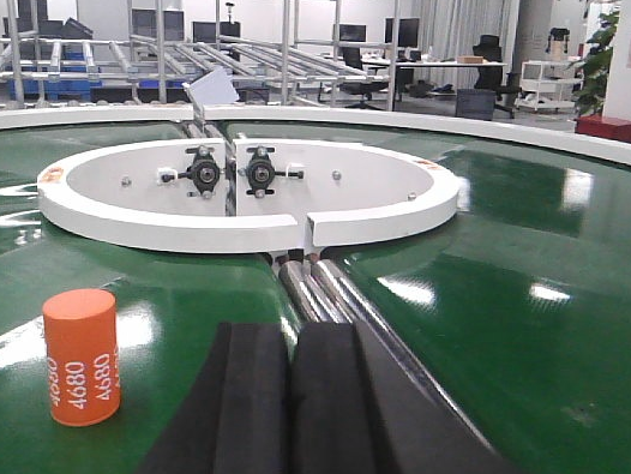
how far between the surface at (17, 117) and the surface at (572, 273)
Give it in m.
1.250
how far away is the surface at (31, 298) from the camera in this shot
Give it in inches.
21.8
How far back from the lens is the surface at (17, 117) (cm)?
137.2
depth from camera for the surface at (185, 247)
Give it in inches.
26.0
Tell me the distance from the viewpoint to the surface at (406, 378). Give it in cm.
10.7
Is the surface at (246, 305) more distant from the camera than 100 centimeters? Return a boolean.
false
